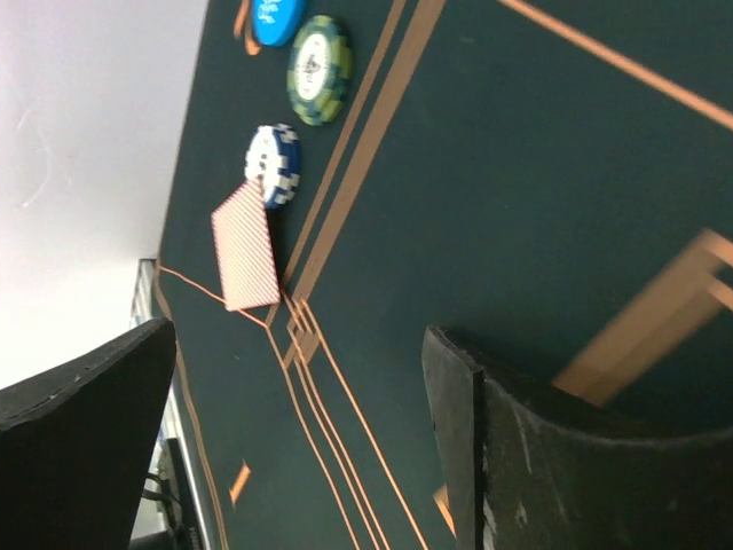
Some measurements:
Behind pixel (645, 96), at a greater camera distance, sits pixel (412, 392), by 59 millimeters.
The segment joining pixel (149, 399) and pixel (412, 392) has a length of 83 millimeters.
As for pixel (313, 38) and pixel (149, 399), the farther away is pixel (313, 38).
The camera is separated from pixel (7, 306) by 496 millimeters.
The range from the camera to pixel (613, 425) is 76 millimeters.
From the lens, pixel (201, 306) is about 351 millimeters away.
